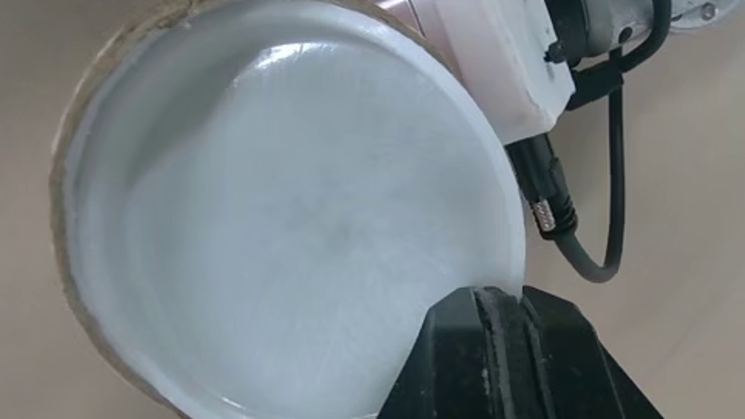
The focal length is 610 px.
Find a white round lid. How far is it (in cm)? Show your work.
Position in the image: (280, 180)
Opposite edges: (114, 364), (430, 53)
Size in pixels = √((430 − 114)² + (364 − 53)²) = 443 px
Real size ≈ 7.0 cm
Depth = focal length × real size ÷ size in pixels = 610 × 7.0 ÷ 443 = 9.6 cm
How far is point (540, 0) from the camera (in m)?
0.154
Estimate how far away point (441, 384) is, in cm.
6.7
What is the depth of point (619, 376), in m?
0.071
